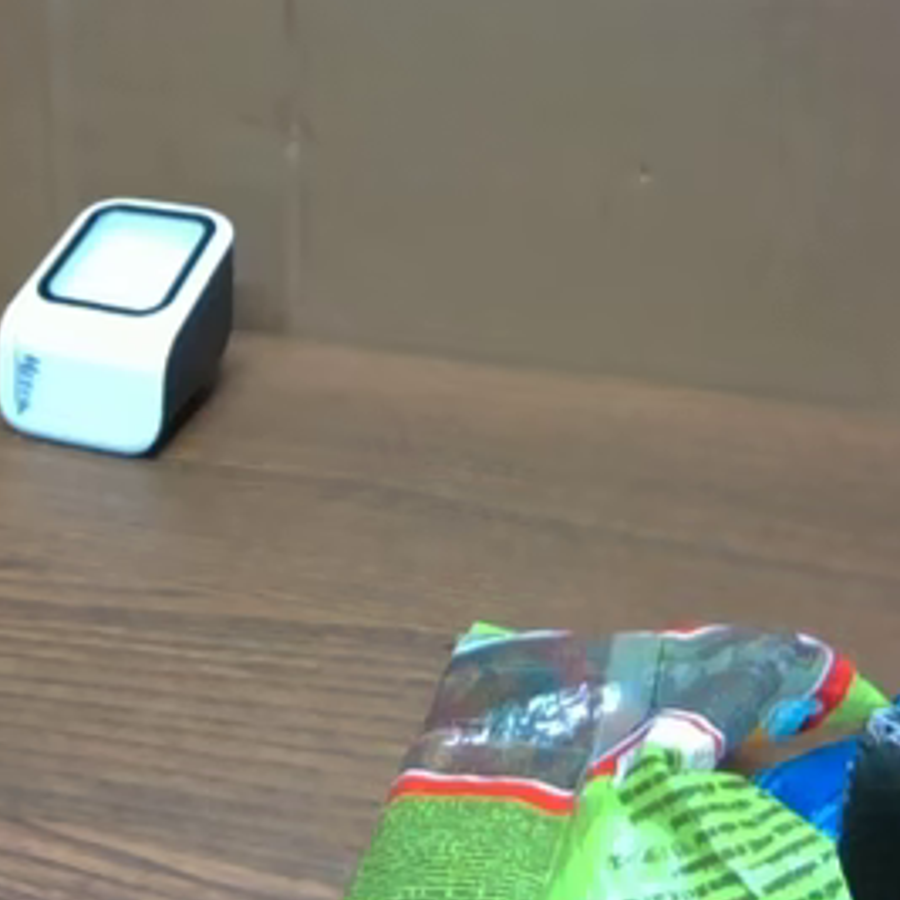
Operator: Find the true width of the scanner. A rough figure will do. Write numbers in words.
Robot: four inches
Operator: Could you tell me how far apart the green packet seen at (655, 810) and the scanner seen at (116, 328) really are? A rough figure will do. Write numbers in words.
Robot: thirteen inches
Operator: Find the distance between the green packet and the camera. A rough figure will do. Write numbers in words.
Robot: ten inches
